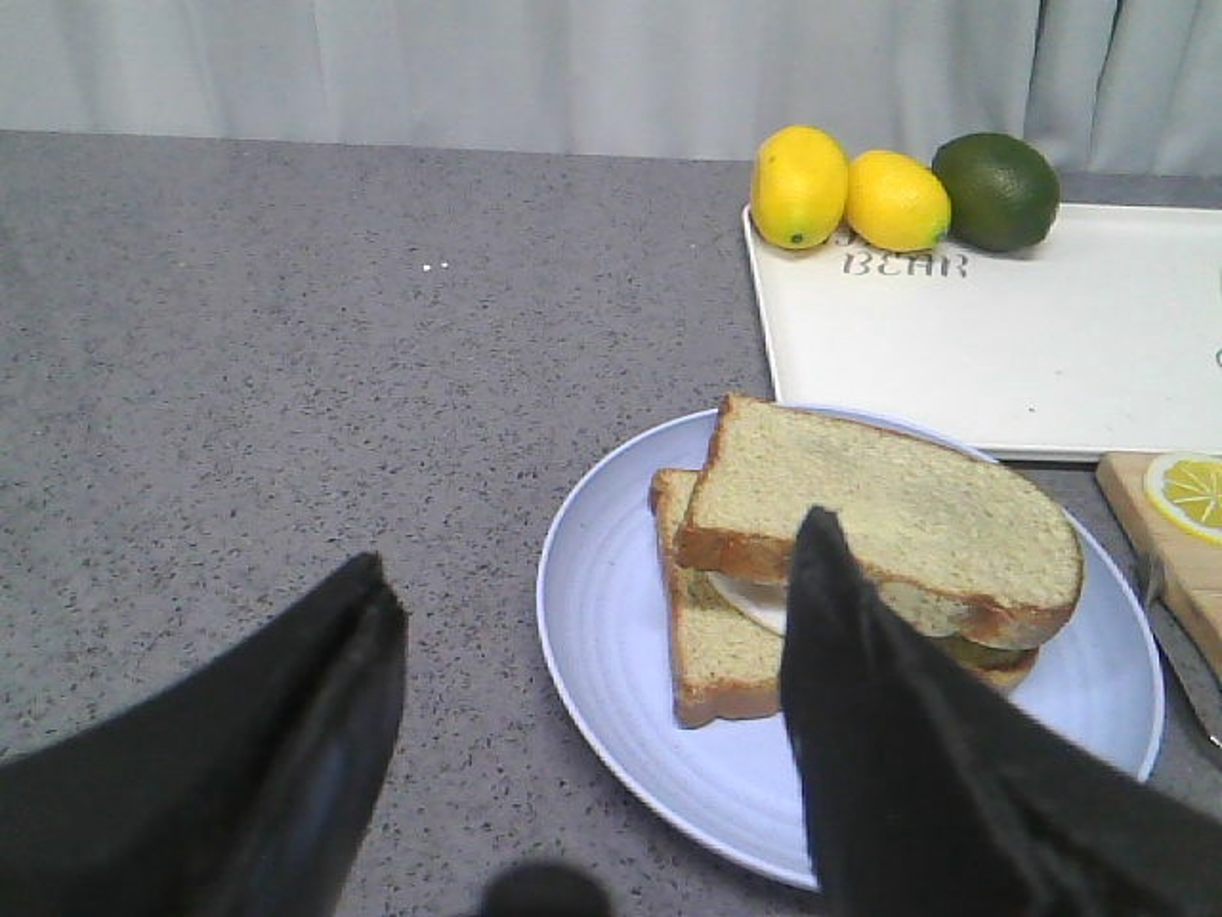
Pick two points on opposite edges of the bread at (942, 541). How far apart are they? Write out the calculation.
True span ≈ 14.0 cm
Edges: (702, 473), (1082, 581)
Span in the image = √((1082 - 702)² + (581 - 473)²) = 395 px
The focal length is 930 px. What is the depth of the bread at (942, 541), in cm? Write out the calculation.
Depth = focal length × true span / span in the image = 930 × 14.0 / 395 = 33.0 cm
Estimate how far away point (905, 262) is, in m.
0.606
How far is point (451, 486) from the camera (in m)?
0.434
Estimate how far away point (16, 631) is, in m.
0.363
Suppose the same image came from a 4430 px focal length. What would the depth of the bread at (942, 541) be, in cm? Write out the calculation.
Depth = focal length × true span / span in the image = 4430 × 14.0 / 395 = 157.0 cm
